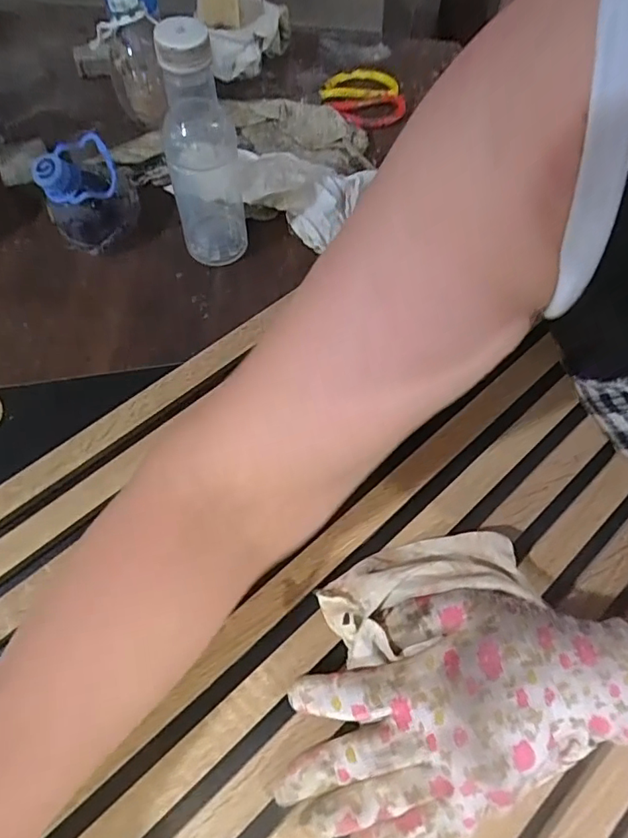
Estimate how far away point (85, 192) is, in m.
0.480
